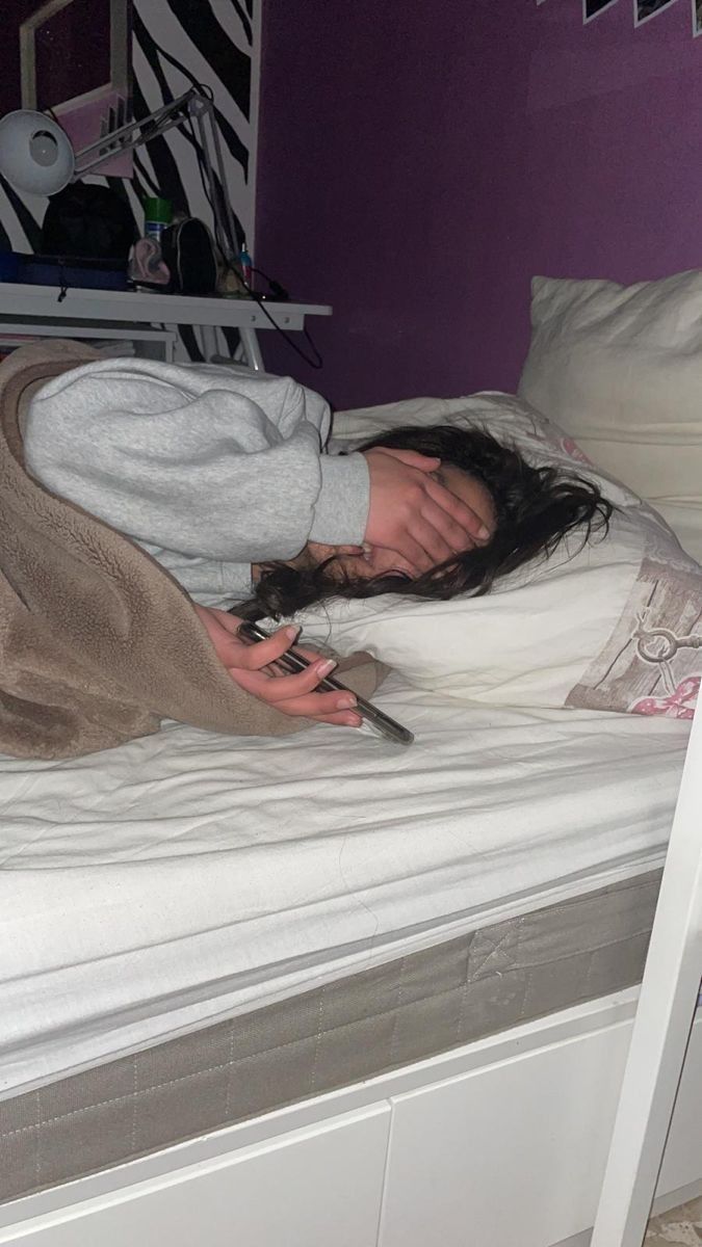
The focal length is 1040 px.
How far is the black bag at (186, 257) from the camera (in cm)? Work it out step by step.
Edge pixels: (189, 217), (189, 295)
Actual size ≈ 16.8 cm
Size in the image = 295 − 217 = 78 px
Depth = focal length × actual size ÷ size in the image = 1040 × 16.8 ÷ 78 = 224.0 cm
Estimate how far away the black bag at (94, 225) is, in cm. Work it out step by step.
Edge pixels: (40, 231), (137, 231)
Actual size ≈ 21.4 cm
Size in the image = 137 − 40 = 97 px
Depth = focal length × actual size ÷ size in the image = 1040 × 21.4 ÷ 97 = 229.4 cm
